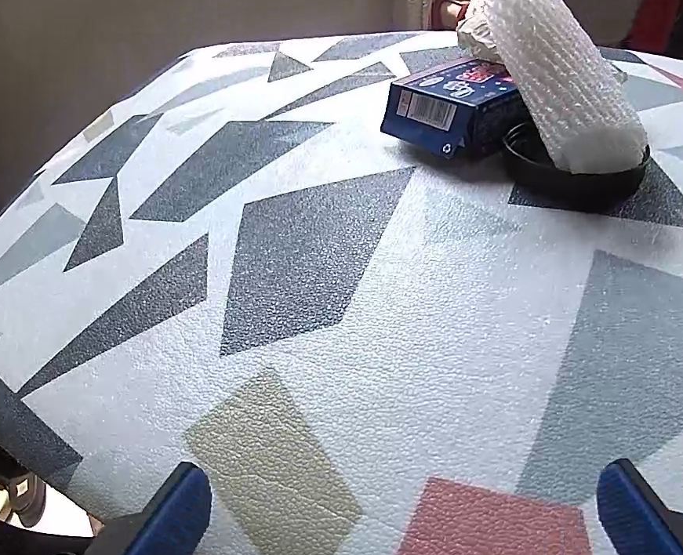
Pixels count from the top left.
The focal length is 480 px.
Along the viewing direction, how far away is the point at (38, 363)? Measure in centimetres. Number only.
25.2
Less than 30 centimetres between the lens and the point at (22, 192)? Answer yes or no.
no
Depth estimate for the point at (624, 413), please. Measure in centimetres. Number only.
15.3
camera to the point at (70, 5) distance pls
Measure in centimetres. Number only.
97.7
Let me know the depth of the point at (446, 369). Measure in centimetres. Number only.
18.8
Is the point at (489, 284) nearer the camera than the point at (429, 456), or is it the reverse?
point at (429, 456)
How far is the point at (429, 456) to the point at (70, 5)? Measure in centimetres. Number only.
136.7
